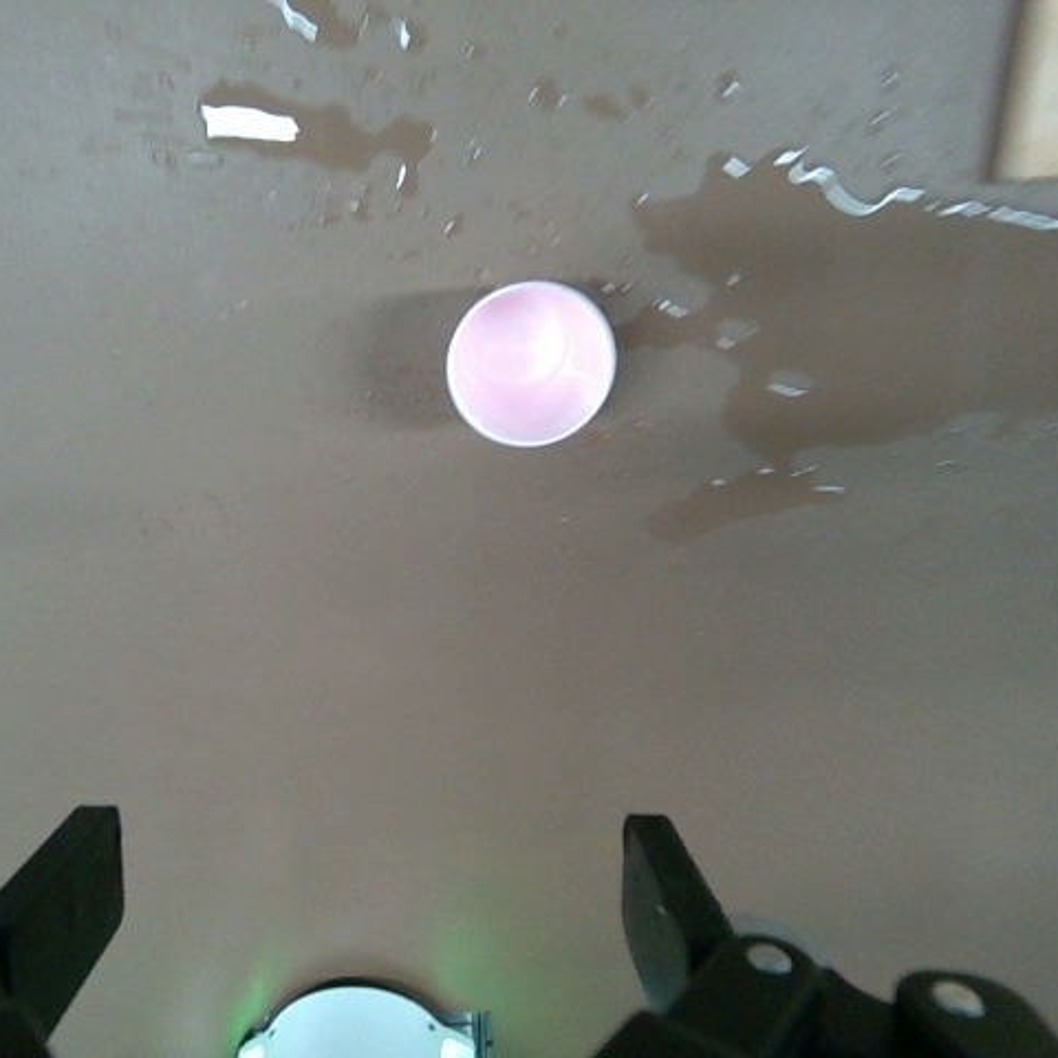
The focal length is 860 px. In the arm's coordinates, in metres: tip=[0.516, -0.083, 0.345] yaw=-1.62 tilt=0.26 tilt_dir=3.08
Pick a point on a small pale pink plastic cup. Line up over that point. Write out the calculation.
Small pale pink plastic cup: pixel (530, 362)
Spot straight below the gripper: (409, 436)
Error right in the image ≈ 0.065 m
Error up in the image ≈ 0.046 m
Image right, in the arm's axes = (cos(yaw), sin(yaw)) = (cos(-1.62), sin(-1.62)) = (-0.049, -0.999)
Image up, in the arm's axes = (-sin(yaw), cos(yaw)) = (0.999, -0.049)
Move = error right × image right + error up × image up = 0.065 × (-0.049, -0.999) + 0.046 × (0.999, -0.049) = (0.043, -0.067) m
Target = tip + move = (0.516, -0.083) + (0.043, -0.067) = (0.559, -0.150) m
Length of the move = √(0.043² + (-0.067)²) = 0.080 m
Lined up already (within 0.02 m)? 0.080 ≥ 0.02, so no
